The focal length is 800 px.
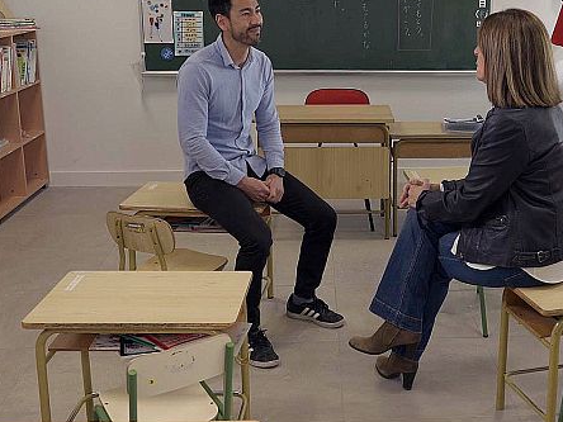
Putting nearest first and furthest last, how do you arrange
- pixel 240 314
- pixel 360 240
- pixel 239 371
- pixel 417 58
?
1. pixel 240 314
2. pixel 239 371
3. pixel 360 240
4. pixel 417 58

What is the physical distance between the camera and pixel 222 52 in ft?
12.2

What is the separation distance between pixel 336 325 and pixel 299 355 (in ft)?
1.11

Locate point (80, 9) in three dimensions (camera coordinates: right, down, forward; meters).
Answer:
(-1.54, -1.55, 6.25)

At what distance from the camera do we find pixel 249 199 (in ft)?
12.4

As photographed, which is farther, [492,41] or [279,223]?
[279,223]

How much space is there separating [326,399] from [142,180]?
374 centimetres

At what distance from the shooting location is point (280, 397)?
331 centimetres

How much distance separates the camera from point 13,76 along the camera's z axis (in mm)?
5875

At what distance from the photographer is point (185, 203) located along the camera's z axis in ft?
12.2

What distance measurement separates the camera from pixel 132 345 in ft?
8.31

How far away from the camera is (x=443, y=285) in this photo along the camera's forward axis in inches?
125

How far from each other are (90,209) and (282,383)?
299 cm

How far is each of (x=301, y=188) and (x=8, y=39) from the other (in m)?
3.04

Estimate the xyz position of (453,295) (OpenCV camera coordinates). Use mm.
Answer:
(927, 459, 4271)

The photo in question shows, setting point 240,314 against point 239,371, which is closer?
point 240,314

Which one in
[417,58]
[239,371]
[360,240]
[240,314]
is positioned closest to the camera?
[240,314]

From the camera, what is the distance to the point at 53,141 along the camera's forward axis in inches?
259

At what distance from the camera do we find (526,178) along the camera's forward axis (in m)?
2.74

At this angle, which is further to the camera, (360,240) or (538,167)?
(360,240)

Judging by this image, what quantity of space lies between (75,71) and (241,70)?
3.01 meters

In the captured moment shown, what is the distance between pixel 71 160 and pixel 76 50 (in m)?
0.89

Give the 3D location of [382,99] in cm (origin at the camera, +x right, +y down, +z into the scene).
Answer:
(81, -90, 635)
